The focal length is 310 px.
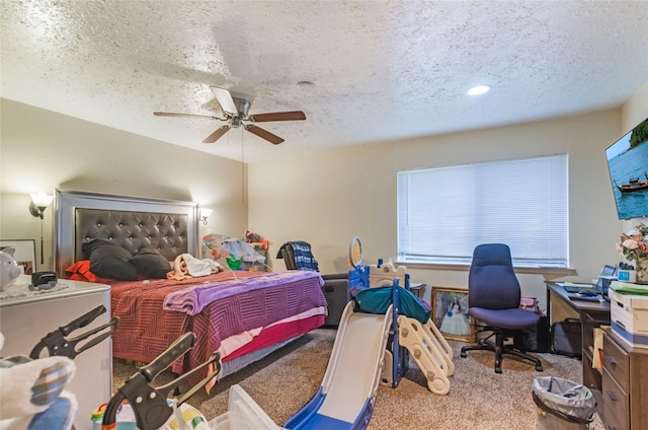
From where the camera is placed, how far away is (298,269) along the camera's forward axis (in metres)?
4.16

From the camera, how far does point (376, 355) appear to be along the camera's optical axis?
236 centimetres

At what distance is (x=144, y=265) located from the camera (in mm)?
3145

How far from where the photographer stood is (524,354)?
2.89 m

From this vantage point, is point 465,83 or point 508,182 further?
point 508,182

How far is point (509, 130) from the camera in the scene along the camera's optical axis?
3553mm

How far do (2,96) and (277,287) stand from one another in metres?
2.89

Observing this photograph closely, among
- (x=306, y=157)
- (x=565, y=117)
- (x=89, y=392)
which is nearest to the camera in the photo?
(x=89, y=392)

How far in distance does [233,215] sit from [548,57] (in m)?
4.36

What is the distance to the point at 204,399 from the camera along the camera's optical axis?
2.30 metres

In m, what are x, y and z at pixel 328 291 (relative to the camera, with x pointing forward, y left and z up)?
(3.89, -0.06, -0.95)

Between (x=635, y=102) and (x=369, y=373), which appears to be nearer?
(x=369, y=373)

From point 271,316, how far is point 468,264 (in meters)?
2.42

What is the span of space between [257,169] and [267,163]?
0.75 ft

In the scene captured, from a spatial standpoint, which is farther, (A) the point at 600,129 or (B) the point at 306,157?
(B) the point at 306,157

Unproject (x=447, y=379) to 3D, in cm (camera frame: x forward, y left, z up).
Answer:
(235, -92, -124)

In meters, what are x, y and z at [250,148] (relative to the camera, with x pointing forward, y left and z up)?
(4.44, 1.04, 0.94)

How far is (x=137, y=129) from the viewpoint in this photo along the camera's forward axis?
3578 mm

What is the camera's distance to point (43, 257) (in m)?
2.92

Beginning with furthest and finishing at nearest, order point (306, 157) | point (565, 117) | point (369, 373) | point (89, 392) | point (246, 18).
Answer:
point (306, 157), point (565, 117), point (369, 373), point (246, 18), point (89, 392)

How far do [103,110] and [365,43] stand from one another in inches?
102

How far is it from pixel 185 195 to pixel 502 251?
394cm

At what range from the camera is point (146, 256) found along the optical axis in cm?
323
